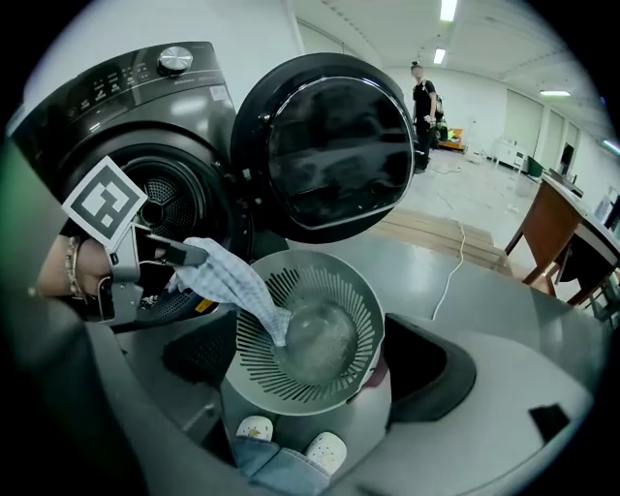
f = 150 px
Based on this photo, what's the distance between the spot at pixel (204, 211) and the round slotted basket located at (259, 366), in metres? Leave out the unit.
0.680
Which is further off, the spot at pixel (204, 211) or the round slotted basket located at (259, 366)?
spot at pixel (204, 211)
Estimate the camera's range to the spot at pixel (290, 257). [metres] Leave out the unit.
0.383
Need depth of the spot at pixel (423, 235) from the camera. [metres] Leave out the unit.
0.799
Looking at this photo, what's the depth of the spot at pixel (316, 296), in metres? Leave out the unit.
0.514
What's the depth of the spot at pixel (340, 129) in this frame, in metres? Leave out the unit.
0.232
